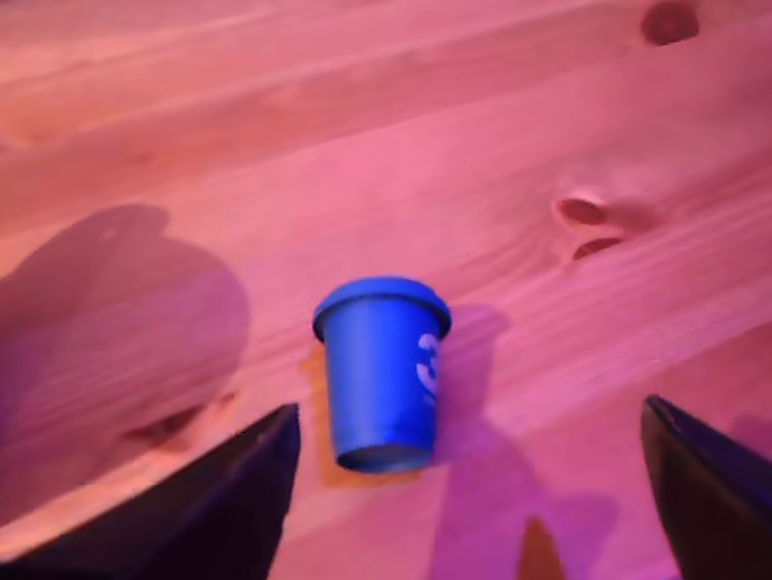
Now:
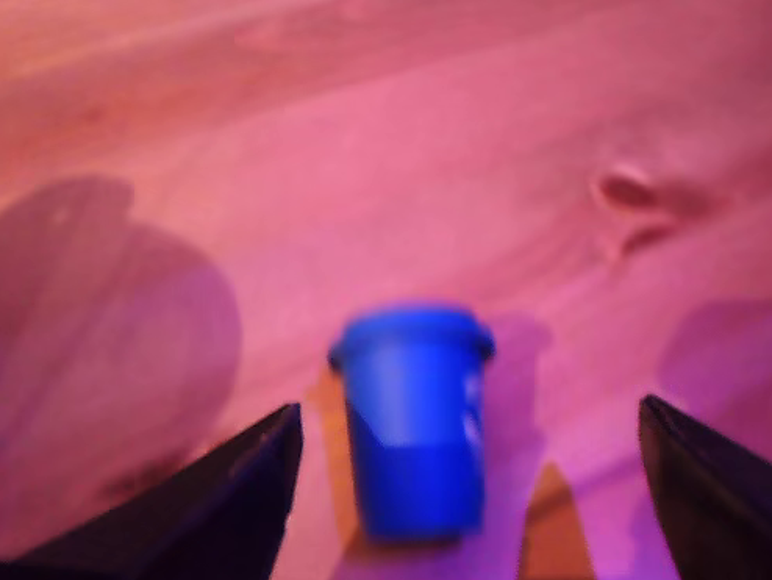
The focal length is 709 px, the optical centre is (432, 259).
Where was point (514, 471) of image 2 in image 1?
[470, 424]
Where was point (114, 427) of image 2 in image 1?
[143, 388]
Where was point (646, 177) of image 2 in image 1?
[599, 199]
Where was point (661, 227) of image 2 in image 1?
[610, 238]
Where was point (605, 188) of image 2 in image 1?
[563, 208]
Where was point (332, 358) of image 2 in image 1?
[315, 326]
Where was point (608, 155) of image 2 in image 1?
[567, 182]
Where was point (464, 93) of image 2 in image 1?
[447, 136]
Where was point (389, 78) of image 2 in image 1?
[385, 127]
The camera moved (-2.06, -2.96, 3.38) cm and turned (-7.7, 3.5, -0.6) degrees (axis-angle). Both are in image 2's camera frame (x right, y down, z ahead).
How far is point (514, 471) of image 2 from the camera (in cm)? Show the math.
Same point in image 1: (470, 424)
Lens distortion: small
Corrected for the turn = (470, 424) rotated by (7.7, -3.5, 0.6) degrees = (425, 326)
Disparity in y = 326 − 471 = -145 px
Pixels from centre = 326 − 259 = 67 px
Depth = (focal length × move down − pixels from centre × move ahead) / disparity = (709 × (-2.96) − 67 × 3.38) / (-145) = (-2098.64 − 226.46) / (-145) = -2325.1 / (-145) = 16.0 cm
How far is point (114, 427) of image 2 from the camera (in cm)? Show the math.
Same point in image 1: (143, 388)
Lens distortion: small
Corrected for the turn = (143, 388) rotated by (7.7, -3.5, 0.6) degrees = (95, 290)
Disparity in y = 290 − 427 = -137 px
Pixels from centre = 290 − 259 = 31 px
Depth = (focal length × move down − pixels from centre × move ahead) / disparity = (709 × (-2.96) − 31 × 3.38) / (-137) = (-2098.64 − 104.78) / (-137) = -2203.42 / (-137) = 16.1 cm
